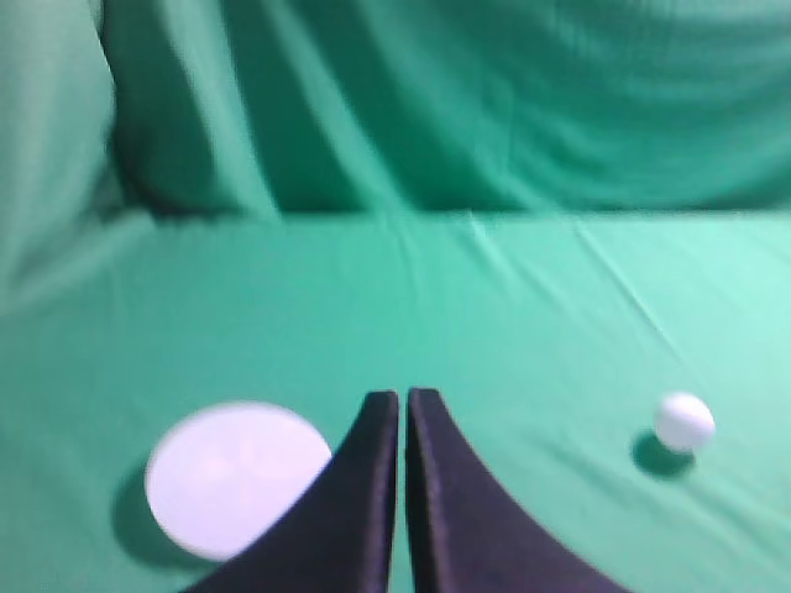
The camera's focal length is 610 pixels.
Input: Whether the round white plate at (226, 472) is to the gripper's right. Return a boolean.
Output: false
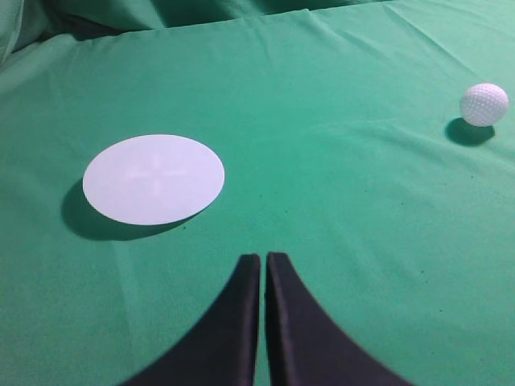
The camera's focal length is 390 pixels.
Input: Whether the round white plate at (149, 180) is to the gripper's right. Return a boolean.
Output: false
